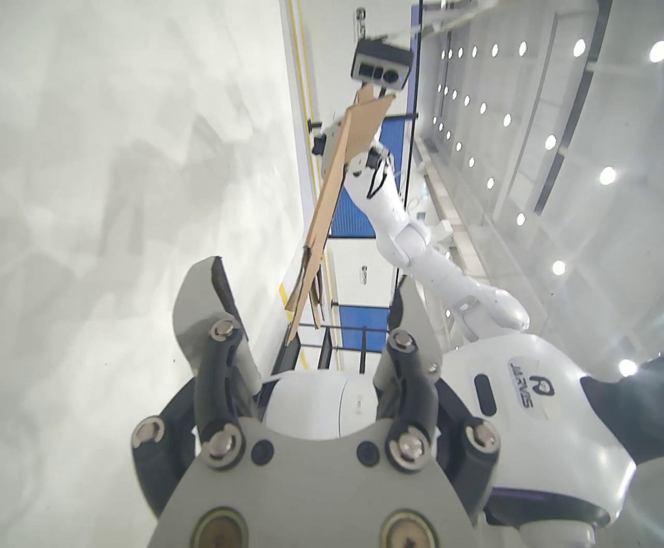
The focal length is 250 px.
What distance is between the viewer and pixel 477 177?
5417 millimetres

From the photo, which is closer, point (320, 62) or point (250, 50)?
point (250, 50)

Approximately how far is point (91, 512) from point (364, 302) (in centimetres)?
409.4

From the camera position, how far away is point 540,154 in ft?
12.80

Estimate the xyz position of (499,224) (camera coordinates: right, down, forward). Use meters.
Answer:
(3.741, -1.098, 4.963)

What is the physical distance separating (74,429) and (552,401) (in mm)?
541

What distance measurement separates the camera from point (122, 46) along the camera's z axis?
0.18 m

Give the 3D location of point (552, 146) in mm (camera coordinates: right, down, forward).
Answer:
(3763, -2110, 3685)

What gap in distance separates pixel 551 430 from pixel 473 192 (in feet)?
21.74

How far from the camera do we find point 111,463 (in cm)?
19.4

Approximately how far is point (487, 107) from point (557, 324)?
437.7cm

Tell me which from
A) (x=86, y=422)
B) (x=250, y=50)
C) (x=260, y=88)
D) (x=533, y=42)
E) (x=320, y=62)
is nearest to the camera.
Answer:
(x=86, y=422)

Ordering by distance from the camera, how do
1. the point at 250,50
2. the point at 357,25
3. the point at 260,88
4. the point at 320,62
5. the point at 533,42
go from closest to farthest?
the point at 250,50
the point at 260,88
the point at 357,25
the point at 320,62
the point at 533,42

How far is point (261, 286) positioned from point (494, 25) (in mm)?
7009

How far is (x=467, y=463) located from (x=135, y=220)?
270 millimetres

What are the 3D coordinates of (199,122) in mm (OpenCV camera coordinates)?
(-138, -184, 285)

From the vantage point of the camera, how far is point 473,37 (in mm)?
4711

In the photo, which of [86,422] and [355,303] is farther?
[355,303]

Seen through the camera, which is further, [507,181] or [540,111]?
[507,181]

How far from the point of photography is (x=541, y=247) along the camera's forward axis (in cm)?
411.7

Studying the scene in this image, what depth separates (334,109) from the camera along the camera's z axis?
259.6 cm

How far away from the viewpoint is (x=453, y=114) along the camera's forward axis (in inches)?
222.15

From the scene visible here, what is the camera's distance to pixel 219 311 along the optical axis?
9.4 cm
